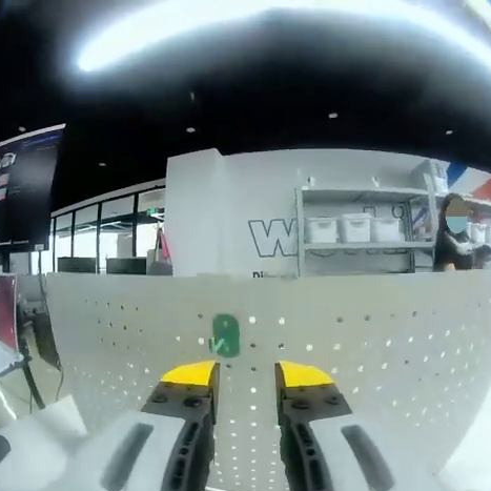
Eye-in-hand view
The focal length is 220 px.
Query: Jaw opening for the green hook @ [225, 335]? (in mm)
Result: Approximately 25 millimetres.
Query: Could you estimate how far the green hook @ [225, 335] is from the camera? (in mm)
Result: Approximately 198 millimetres.
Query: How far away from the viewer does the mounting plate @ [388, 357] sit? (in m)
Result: Approximately 0.164 metres.
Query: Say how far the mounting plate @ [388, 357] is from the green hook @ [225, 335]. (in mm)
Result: Approximately 160 millimetres.
